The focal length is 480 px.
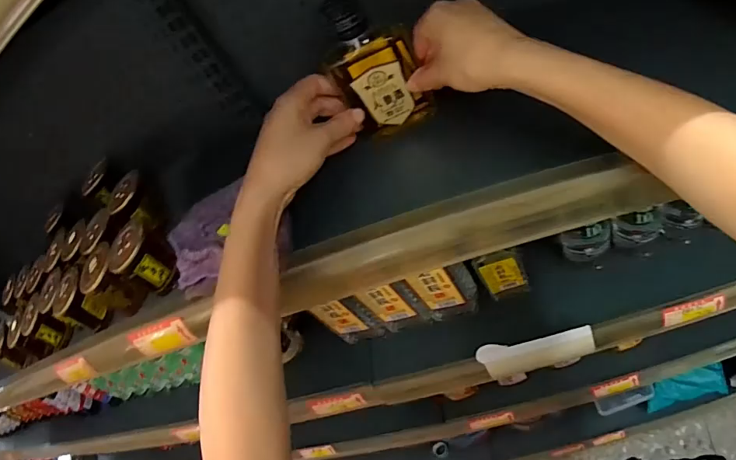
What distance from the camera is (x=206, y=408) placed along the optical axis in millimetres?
313

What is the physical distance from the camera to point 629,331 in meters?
0.538

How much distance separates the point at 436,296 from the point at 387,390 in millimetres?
152

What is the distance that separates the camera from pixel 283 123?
365mm

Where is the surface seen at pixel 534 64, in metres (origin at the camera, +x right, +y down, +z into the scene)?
(0.097, -0.105, 0.273)

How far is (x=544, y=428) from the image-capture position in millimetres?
1068

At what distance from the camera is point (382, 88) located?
1.301 ft

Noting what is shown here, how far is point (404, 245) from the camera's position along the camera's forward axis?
14.52 inches

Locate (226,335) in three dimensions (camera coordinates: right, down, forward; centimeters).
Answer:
(-10.2, 6.9, 32.1)

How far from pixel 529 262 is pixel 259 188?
43.0cm

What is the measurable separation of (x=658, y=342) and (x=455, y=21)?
0.738 metres

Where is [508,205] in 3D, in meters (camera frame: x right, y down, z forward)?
(0.104, -0.019, 0.346)

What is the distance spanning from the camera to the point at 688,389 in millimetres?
976

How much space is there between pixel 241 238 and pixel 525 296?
1.474 feet

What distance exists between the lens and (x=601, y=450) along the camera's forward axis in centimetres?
114.3

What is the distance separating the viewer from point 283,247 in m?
0.420
